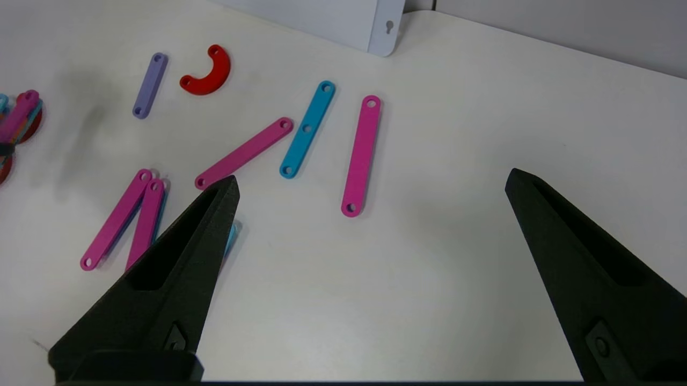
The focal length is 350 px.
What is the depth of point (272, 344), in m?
0.345
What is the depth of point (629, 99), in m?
0.343
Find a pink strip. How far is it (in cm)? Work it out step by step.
Location: (371, 109)
Edges: (350, 217), (373, 95)
Apparent size = sqrt((373 - 350)^2 + (217 - 95)^2) = 124 px
True size ≈ 13.4 cm
Depth = focal length * true size / apparent size = 350 * 13.4 / 124 = 37.8 cm
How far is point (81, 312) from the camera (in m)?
0.387
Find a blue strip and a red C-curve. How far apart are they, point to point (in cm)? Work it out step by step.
Blue strip: at (323, 95), depth ≈ 38.8 cm
Red C-curve: at (204, 86), depth ≈ 41.8 cm
Difference across the image ≈ 14.6 cm
Depth difference = 41.8 - 38.8 = 3.0 cm
Distance = sqrt(difference across the image^2 + depth difference^2) = sqrt(14.6^2 + 3.0^2) = 14.9 cm
